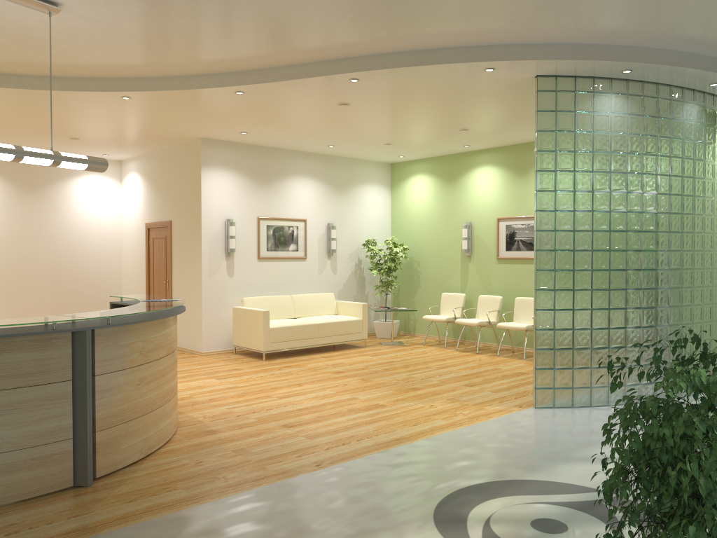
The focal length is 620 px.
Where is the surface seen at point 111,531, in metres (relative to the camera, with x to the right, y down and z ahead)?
(-1.39, 1.48, 3.51)

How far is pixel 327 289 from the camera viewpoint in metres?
11.2

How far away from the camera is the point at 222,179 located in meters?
9.76

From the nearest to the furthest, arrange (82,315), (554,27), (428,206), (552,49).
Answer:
(82,315) → (554,27) → (552,49) → (428,206)

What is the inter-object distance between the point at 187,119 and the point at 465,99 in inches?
145

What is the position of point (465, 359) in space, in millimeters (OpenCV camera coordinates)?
(1594, 1343, 9269)

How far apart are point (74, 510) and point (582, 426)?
4209mm

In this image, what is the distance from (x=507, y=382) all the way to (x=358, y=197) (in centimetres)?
523

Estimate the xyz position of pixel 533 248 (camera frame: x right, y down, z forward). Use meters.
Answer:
(2.78, -0.33, 9.88)

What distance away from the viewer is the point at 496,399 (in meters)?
6.68

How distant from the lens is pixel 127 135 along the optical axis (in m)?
9.35

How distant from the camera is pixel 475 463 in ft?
15.3

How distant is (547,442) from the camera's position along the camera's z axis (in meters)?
5.17

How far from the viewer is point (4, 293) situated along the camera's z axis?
10609 millimetres

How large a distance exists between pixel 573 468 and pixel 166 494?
2857 millimetres

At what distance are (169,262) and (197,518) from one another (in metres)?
7.22

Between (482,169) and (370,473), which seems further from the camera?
(482,169)

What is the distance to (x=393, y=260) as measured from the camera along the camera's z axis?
38.7 ft

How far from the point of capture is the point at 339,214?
37.3ft

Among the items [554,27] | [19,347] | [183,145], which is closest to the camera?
[19,347]

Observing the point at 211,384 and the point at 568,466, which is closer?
the point at 568,466

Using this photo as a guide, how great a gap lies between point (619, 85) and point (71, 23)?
520 centimetres

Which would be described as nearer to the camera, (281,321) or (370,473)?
(370,473)
